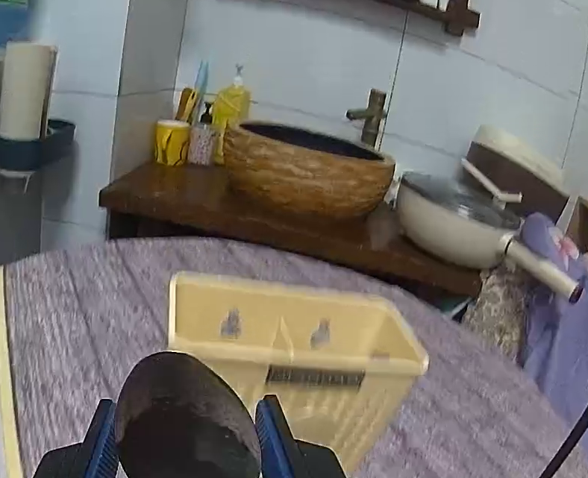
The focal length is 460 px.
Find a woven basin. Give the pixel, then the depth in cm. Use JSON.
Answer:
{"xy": [307, 165], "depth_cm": 83.9}

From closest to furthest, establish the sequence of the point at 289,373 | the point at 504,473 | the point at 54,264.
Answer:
1. the point at 289,373
2. the point at 504,473
3. the point at 54,264

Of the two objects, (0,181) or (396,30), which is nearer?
(0,181)

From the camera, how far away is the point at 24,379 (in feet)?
1.067

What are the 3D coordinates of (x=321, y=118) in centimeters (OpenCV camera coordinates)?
(8.5, -32.6, 122.2)

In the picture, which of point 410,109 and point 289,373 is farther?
point 410,109

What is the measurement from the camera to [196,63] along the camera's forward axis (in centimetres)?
117.5

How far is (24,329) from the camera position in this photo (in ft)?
1.250

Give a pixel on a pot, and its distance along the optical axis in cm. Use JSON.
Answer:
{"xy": [456, 228], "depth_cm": 83.8}

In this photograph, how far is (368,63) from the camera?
3.840 feet

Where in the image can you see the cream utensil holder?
(336, 347)

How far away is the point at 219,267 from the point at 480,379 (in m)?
0.379

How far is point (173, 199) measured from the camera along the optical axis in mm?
862

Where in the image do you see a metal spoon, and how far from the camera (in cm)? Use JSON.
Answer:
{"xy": [187, 441], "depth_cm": 9.9}

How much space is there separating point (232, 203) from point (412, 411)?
58.1cm

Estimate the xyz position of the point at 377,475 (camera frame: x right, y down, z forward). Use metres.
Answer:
(0.079, 0.193, 0.345)

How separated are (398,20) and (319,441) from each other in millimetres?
1166

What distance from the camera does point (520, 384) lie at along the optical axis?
54.2 cm

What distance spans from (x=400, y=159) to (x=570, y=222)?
61.9 centimetres

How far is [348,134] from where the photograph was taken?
1.234 meters

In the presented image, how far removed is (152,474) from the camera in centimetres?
9.6
